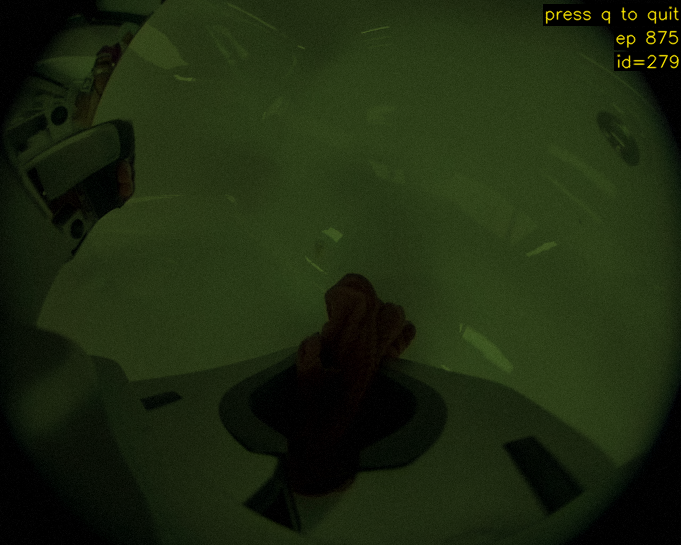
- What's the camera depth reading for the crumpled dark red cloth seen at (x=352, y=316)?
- 0.087 metres
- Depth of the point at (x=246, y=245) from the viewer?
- 0.223 metres
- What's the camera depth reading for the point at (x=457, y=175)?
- 0.110 metres
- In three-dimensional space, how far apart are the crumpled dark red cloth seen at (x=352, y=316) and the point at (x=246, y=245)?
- 0.214 metres
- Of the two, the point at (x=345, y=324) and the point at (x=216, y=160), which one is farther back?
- The point at (x=216, y=160)
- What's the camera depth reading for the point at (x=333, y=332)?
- 0.088 metres
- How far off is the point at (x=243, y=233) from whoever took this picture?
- 0.226 metres
